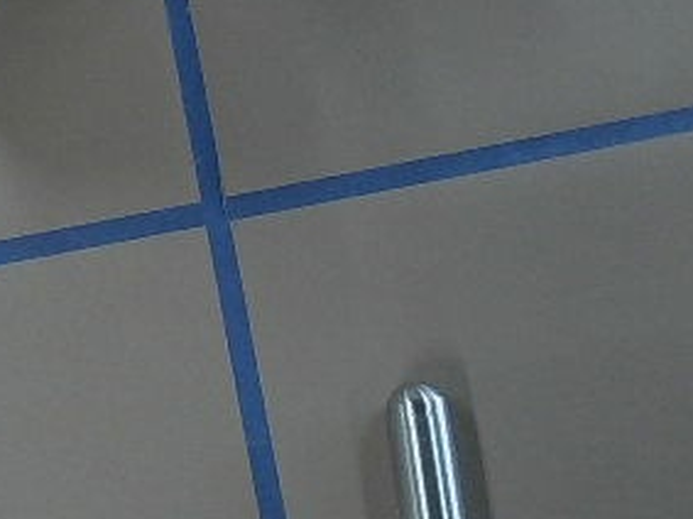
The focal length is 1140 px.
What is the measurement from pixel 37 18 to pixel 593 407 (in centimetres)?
26.9

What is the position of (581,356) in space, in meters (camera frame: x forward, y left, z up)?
(0.448, -0.090, -0.038)

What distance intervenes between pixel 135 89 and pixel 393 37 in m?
0.105

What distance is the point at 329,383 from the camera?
0.441 metres

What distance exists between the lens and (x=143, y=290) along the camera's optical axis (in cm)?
44.4

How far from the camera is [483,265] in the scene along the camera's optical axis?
17.78 inches

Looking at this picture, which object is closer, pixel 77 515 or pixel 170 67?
pixel 77 515

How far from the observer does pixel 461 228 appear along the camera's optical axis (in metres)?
0.454

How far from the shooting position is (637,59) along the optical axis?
0.468 m

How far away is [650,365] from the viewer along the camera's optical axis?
17.65 inches

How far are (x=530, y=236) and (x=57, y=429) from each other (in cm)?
19.9

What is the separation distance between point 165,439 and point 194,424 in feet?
0.042

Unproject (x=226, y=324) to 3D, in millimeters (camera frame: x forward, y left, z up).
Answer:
(443, 47, -25)

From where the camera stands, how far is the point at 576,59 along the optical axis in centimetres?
46.7

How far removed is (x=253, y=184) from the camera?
0.452 meters

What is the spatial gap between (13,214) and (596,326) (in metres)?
0.233

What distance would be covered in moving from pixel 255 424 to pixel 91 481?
2.65 inches

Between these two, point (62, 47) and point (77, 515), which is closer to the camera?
point (77, 515)

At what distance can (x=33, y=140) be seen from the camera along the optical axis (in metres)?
0.451

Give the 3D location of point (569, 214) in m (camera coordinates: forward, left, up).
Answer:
(0.457, -0.086, 0.017)
